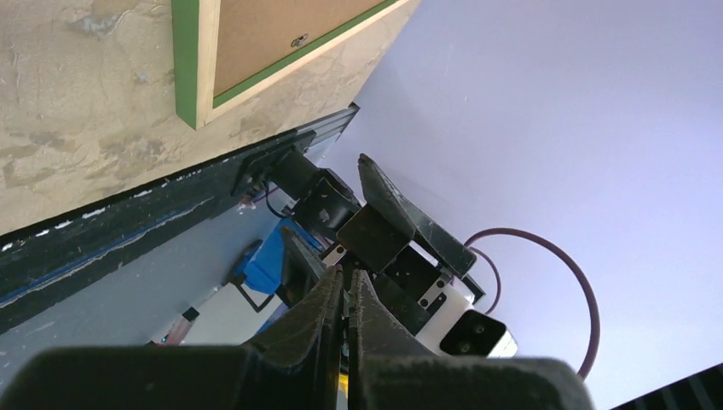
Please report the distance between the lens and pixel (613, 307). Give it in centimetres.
Approx. 78.6 centimetres
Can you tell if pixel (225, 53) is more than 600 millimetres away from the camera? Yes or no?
No
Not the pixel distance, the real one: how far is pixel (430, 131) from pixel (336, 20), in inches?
Approx. 17.4 inches
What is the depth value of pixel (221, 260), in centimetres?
Approx. 74.4 centimetres
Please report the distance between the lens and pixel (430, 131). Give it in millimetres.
Approx. 770 millimetres
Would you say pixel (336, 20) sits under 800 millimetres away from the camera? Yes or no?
Yes
